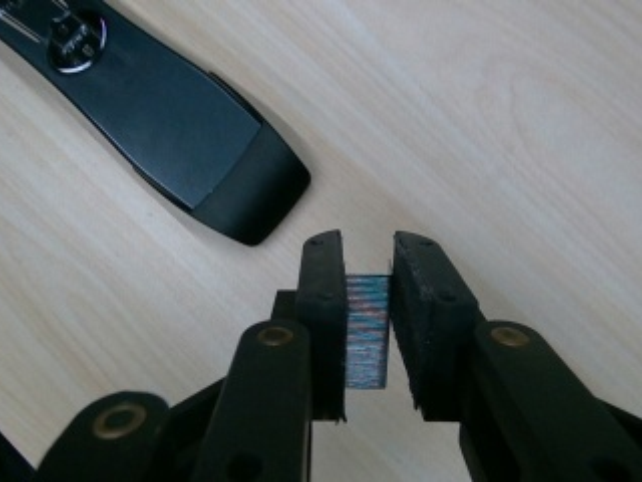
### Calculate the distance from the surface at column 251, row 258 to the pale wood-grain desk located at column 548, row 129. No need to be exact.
Just about 131mm.

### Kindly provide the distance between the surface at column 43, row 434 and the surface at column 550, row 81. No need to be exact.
About 259mm apart.

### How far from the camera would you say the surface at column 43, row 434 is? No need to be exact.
188mm from the camera.

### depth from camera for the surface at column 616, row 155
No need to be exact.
I'd estimate 168mm.

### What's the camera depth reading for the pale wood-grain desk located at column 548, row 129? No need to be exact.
Its depth is about 171mm.

